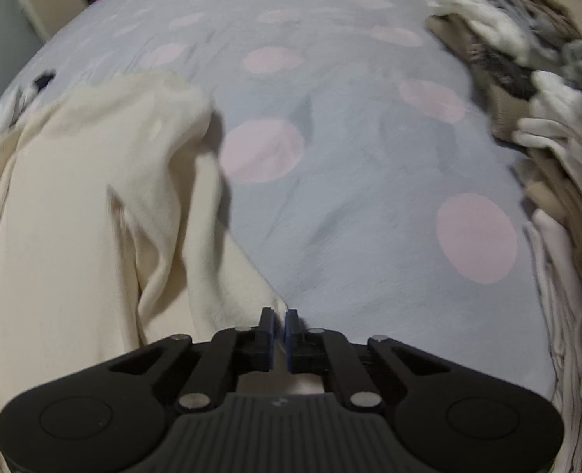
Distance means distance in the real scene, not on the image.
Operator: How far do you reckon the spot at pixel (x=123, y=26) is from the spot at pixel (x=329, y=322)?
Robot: ~0.720 m
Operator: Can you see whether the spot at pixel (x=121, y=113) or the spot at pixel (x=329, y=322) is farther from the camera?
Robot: the spot at pixel (x=121, y=113)
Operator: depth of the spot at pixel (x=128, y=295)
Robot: ~0.149 m
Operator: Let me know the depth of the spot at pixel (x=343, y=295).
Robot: ~0.165 m
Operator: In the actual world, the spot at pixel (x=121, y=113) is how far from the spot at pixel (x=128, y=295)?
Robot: ~0.218 m
